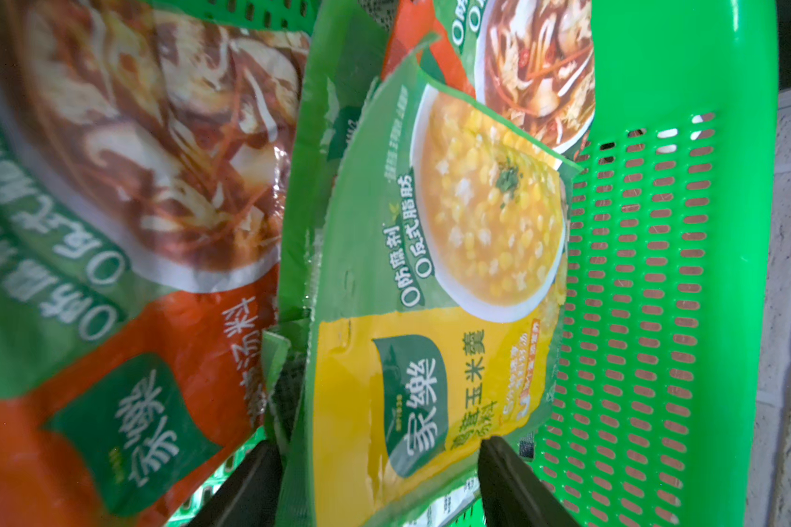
So, is the red-labelled packet located at x=20, y=440 currently right of my fingers? nope
For the red-labelled packet located at x=20, y=440, the stationary target, which direction must the yellow corn packet located at x=436, y=274 be moved horizontally in the image? left
Image-space vertical direction needed to move the yellow corn packet located at x=436, y=274 onto the red-labelled packet located at x=20, y=440: up or down? down
To get to the yellow corn packet located at x=436, y=274, which way along the depth axis does the red-labelled packet located at x=20, y=440 move, closer to the camera or farther from it? farther
